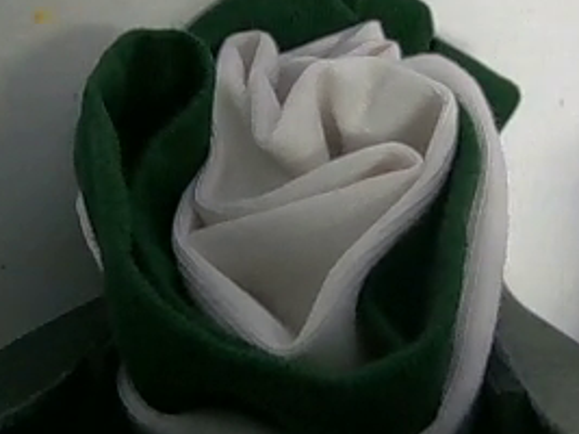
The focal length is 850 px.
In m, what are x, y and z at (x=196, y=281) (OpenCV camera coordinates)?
(-0.011, 0.007, 0.103)

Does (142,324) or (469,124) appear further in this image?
(469,124)

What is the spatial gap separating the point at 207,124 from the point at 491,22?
11.2 cm

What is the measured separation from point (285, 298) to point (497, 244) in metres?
0.028

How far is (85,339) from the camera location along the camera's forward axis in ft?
0.319

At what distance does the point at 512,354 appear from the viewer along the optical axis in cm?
9.2

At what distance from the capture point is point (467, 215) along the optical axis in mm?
108

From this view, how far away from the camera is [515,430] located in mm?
73

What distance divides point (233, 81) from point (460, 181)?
0.120 feet

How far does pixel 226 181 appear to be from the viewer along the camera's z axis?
117 millimetres

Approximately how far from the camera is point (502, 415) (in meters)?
0.078

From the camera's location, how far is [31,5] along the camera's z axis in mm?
120

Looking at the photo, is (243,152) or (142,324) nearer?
(142,324)

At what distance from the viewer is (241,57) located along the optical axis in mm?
131

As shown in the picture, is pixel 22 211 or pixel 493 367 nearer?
pixel 493 367

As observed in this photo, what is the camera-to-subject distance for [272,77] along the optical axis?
0.421 feet

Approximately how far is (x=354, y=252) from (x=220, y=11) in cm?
5.7

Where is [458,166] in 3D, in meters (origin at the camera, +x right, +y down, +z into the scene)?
(0.023, -0.007, 0.113)

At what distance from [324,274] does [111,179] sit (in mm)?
28

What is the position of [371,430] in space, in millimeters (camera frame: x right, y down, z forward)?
(9, 22, 91)

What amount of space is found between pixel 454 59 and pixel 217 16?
7.3 cm
